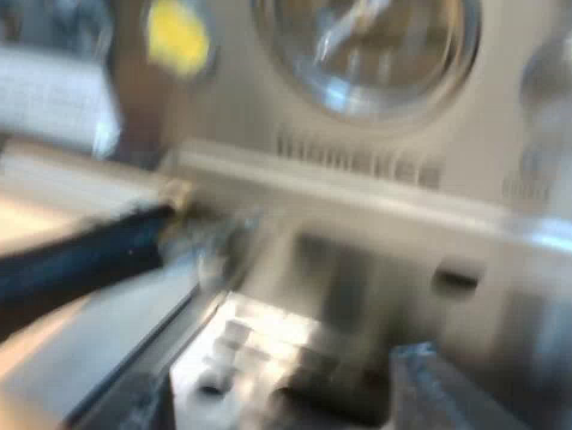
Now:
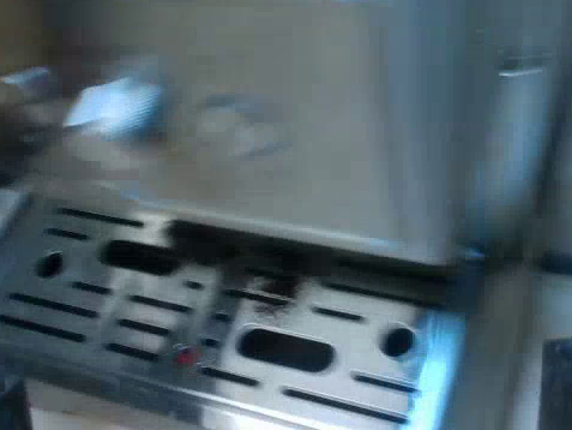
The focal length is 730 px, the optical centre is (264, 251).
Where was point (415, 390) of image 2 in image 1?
out of view
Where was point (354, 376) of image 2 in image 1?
out of view
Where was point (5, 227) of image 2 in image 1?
[140, 347]
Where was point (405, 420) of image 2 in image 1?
out of view
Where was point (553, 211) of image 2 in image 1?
out of view
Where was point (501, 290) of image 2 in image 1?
out of view
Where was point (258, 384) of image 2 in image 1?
out of view
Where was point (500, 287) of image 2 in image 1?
out of view
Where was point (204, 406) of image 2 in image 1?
out of view
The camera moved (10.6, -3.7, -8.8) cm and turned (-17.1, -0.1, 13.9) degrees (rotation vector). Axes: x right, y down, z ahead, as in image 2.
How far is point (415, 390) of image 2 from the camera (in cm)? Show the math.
Match in image 1: out of view, so can't triangulate
Depth ~ 35.4 cm
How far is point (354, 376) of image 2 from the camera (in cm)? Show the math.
Match in image 1: out of view, so can't triangulate
Depth ~ 36.7 cm
